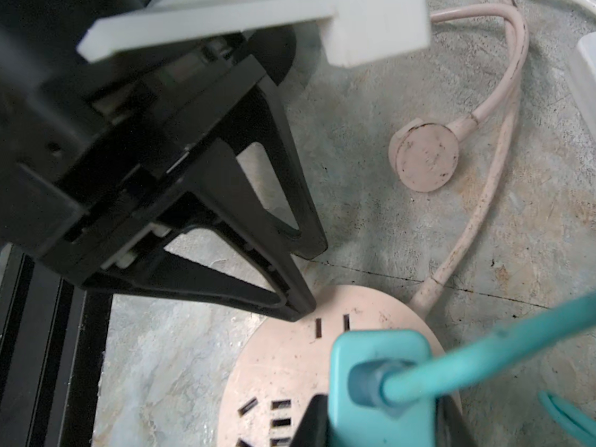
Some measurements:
Q: How far away does the spot at (x=360, y=186) sit from the point where this was shot?
A: 212 mm
Q: Which is nearer to us in this shot, the spot at (x=67, y=114) or the spot at (x=450, y=212)?
A: the spot at (x=67, y=114)
Q: how far away is the spot at (x=11, y=91) from the camera in this shot
A: 111 mm
Q: Give me the depth of the spot at (x=43, y=192).
A: 100 mm
